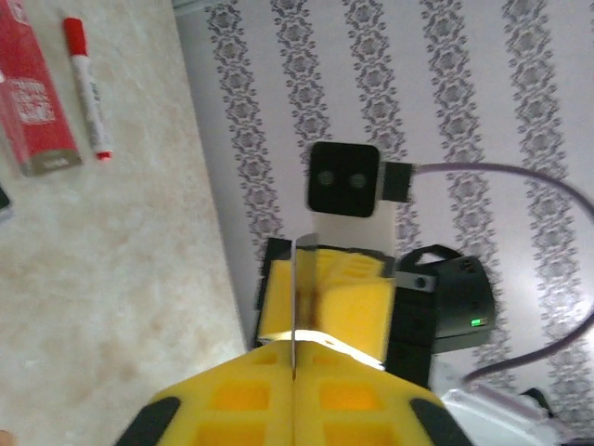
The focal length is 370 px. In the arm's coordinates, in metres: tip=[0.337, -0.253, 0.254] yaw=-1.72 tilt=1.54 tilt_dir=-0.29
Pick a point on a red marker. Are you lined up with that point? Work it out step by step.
Red marker: pixel (72, 25)
Spot straight below the gripper: left of the image
Gap right in the image ≈ -0.098 m (measured parallel to the ground, though from here the point appears right of the landing spot)
Gap up in the image ≈ 0.358 m
Image right, in the arm's axes = (cos(yaw), sin(yaw)) = (cos(-1.72), sin(-1.72)) = (-0.149, -0.989)
Image up, in the arm's axes = (-sin(yaw), cos(yaw)) = (0.989, -0.149)
Move = gap right × image right + gap up × image up = -0.098 × (-0.149, -0.989) + 0.358 × (0.989, -0.149) = (0.369, 0.044) m
Goal = tip + move = (0.337, -0.253) + (0.369, 0.044) = (0.706, -0.209) m
Distance to move = √(0.369² + 0.044²) = 0.372 m
Lined up (within 0.02 m)? 0.372 ≥ 0.02, so no
